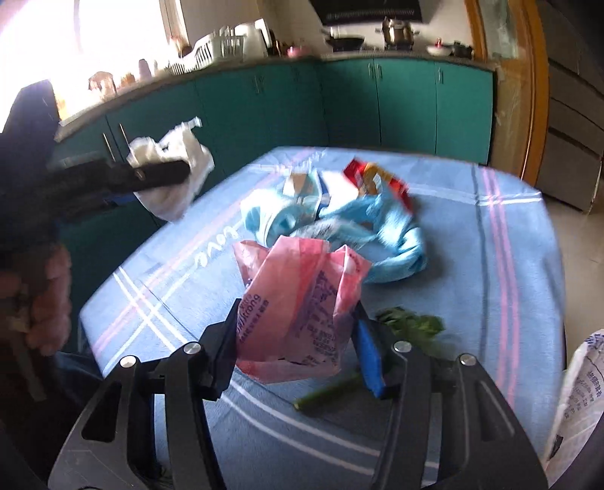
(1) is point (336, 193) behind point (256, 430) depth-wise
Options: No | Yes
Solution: Yes
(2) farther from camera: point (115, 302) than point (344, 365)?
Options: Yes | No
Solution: Yes
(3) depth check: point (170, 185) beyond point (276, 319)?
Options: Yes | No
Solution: Yes
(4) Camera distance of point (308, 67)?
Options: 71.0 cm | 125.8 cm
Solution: 125.8 cm
